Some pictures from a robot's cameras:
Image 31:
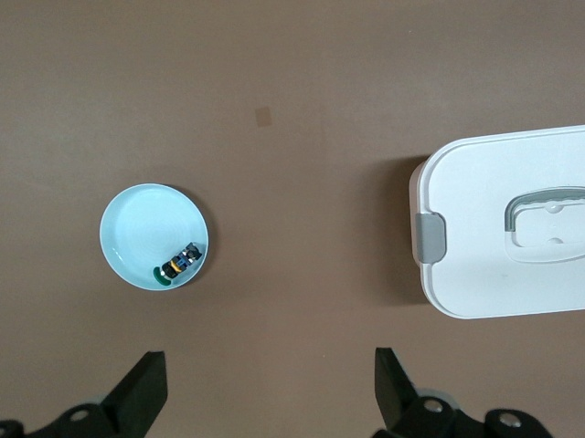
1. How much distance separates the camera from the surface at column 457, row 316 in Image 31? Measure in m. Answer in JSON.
{"answer_m": 0.464}
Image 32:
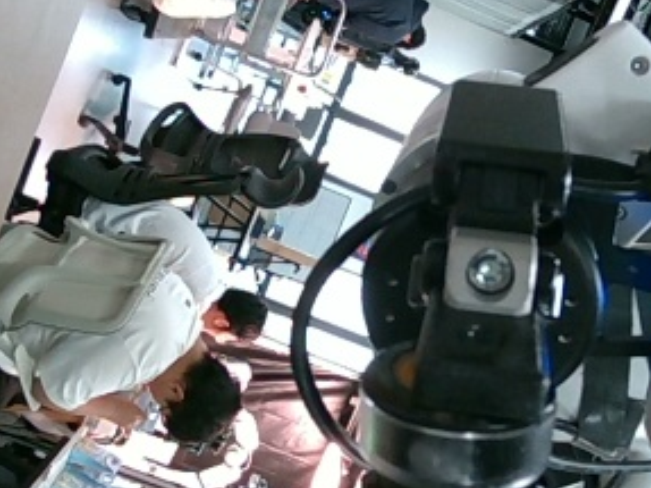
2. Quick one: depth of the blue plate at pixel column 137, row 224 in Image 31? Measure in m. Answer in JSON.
{"answer_m": 0.605}
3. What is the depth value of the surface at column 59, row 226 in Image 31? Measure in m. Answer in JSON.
{"answer_m": 0.613}
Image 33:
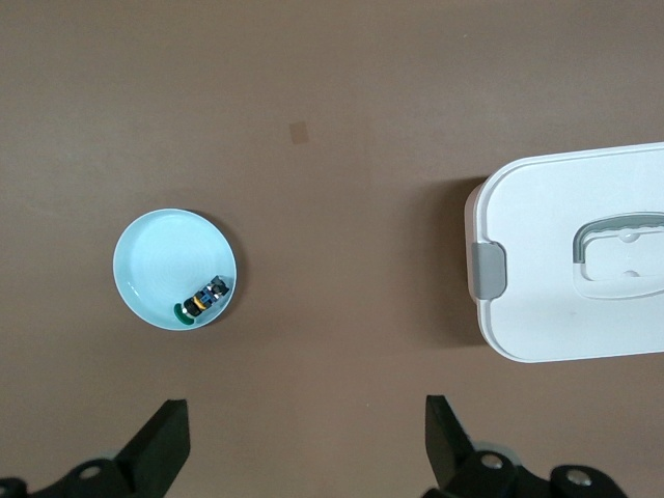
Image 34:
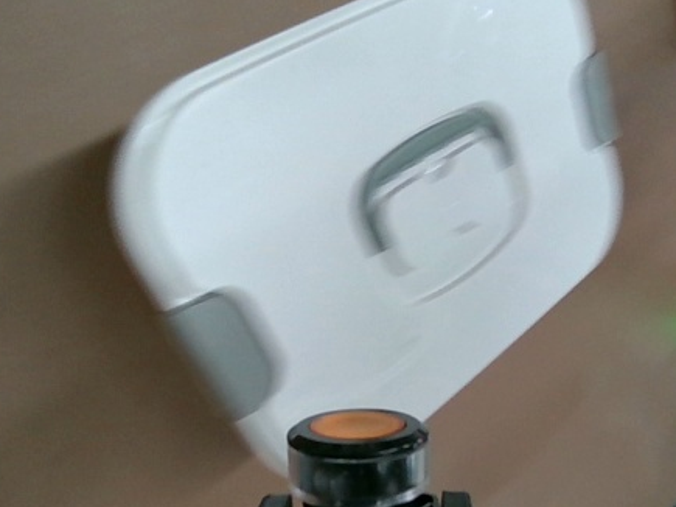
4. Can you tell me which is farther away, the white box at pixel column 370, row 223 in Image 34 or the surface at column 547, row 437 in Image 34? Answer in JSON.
{"answer": "surface at column 547, row 437 in Image 34"}
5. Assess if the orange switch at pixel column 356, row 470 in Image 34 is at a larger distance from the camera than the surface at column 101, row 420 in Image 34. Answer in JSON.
{"answer": false}
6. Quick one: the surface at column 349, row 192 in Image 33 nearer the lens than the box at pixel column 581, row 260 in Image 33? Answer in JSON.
{"answer": false}
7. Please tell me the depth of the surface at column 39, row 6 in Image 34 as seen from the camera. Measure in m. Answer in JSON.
{"answer_m": 0.380}
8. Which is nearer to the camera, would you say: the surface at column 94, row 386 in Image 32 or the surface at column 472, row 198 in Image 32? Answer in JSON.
{"answer": "surface at column 472, row 198 in Image 32"}
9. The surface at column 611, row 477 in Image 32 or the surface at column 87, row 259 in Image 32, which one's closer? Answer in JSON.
{"answer": "surface at column 611, row 477 in Image 32"}
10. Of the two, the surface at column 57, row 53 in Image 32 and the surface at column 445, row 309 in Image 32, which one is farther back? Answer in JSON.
{"answer": "surface at column 57, row 53 in Image 32"}
